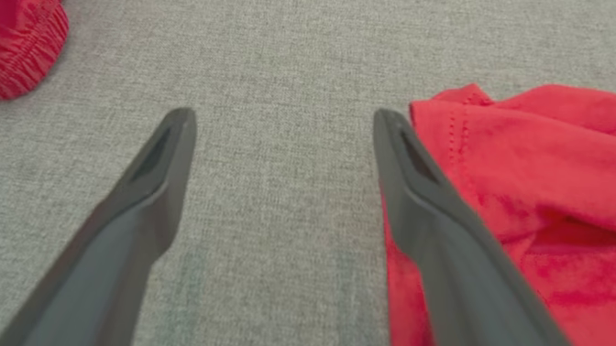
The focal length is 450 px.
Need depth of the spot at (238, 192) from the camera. 15.6 cm
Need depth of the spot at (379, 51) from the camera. 19.5 cm
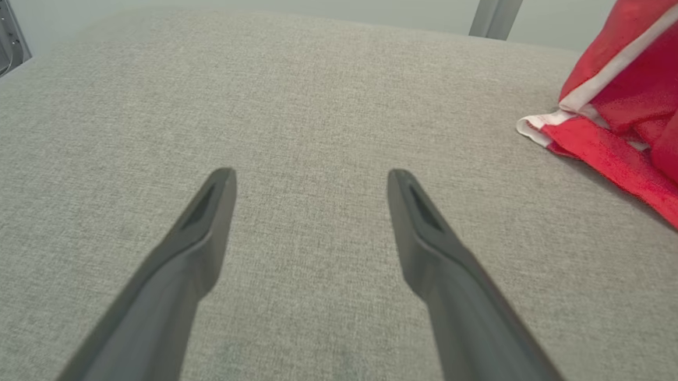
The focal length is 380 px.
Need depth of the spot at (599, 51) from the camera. 24.9 cm
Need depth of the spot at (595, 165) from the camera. 24.0 cm
